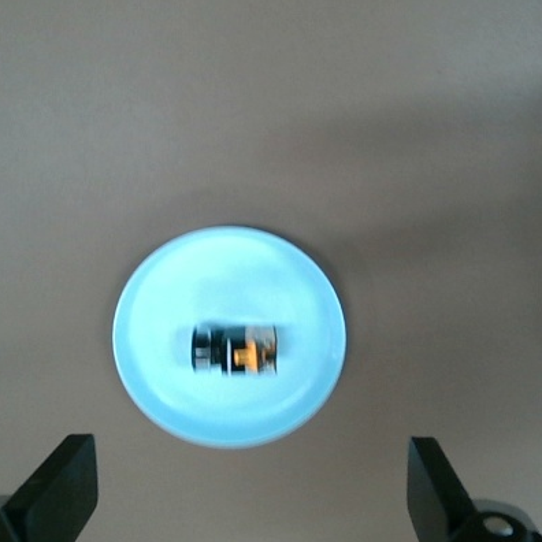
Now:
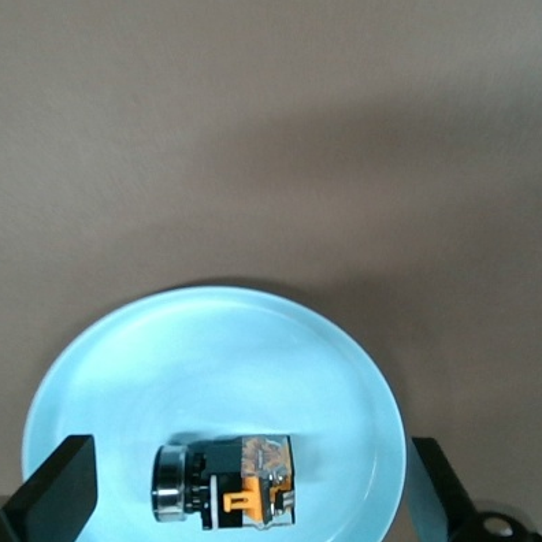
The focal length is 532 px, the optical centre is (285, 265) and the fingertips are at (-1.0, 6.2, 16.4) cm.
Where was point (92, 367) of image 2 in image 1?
[154, 278]
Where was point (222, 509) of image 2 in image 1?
[233, 363]
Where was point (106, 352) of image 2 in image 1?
[162, 269]
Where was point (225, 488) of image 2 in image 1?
[236, 346]
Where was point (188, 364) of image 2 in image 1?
[214, 278]
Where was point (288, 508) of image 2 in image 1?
[272, 364]
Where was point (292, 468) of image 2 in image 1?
[275, 341]
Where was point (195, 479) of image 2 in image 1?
[217, 344]
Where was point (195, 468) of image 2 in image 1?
[217, 337]
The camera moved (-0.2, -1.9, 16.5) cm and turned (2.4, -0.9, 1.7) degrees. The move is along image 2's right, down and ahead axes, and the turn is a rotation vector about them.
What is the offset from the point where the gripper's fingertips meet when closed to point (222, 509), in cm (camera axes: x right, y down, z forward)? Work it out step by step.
Same point in image 1: (233, 363)
Lens distortion: small
Without the rotation = (233, 363) rotated by (-2.4, 0.9, -1.7) degrees = (244, 387)
Parallax in y = 387 - 509 = -122 px
Pixels from centre = 387 - 265 = 122 px
Depth = (focal length * move down - pixels from centre * move ahead) / parallax = (532 * (-1.9) - 122 * 16.5) / (-122) = (-1010.8 - 2013) / (-122) = -3023.8 / (-122) = 24.8 cm
Right of the camera = (x - centre x) * depth / focal length = (222 - 285) * 24.8 / 532 = -2.9 cm
Down from the camera = (y - centre y) * depth / focal length = (509 - 265) * 24.8 / 532 = 11.4 cm
From the fingertips = (right, down, depth) - fingertips = (-2.9, 11.4, 24.8) - (-1.0, 6.2, 16.4) = (-1.9, 5.2, 8.4) cm
Would the fingertips close on that exact spot? no
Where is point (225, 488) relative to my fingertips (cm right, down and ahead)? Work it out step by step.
Same point in image 1: (236, 346)
Lens distortion: small
Without the rotation = (236, 346) rotated by (-2.4, 0.9, -1.7) degrees = (247, 370)
Parallax in y = 370 - 488 = -118 px
Pixels from centre = 370 - 265 = 105 px
Depth = (focal length * move down - pixels from centre * move ahead) / parallax = (532 * (-1.9) - 105 * 16.5) / (-118) = (-1010.8 - 1732.5) / (-118) = -2743.3 / (-118) = 23.2 cm
Right of the camera = (x - centre x) * depth / focal length = (225 - 285) * 23.2 / 532 = -2.6 cm
Down from the camera = (y - centre y) * depth / focal length = (488 - 265) * 23.2 / 532 = 9.7 cm
From the fingertips = (right, down, depth) - fingertips = (-2.6, 9.7, 23.2) - (-1.0, 6.2, 16.4) = (-1.6, 3.5, 6.8) cm
Would the fingertips close on that exact spot? no
